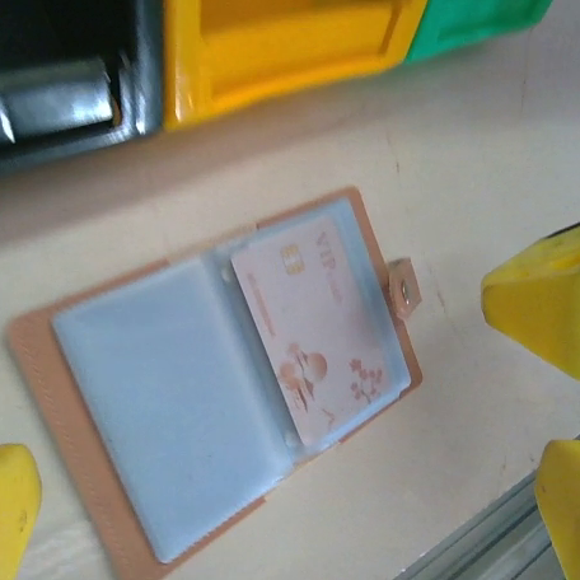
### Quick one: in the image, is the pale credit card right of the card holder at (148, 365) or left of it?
Right.

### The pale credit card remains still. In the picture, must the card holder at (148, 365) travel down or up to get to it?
Up.

